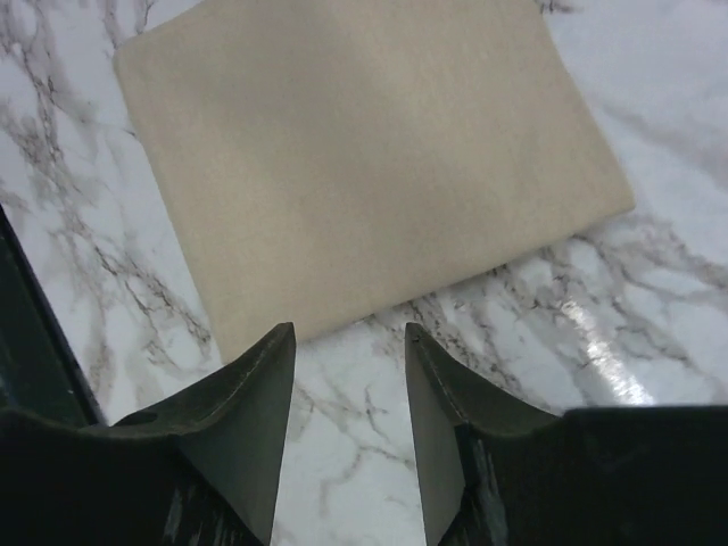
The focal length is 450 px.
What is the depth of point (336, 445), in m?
0.28
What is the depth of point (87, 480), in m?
0.04
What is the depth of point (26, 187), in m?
0.37
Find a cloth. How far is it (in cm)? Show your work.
Position in the image: (355, 154)
Edges: (166, 204), (557, 54)
Size in pixels = √((557 - 166)² + (204 - 54)²) = 419 px
Actual size ≈ 26.8 cm
Distance = focal length · actual size / size in pixels = 450 · 26.8 / 419 = 28.8 cm
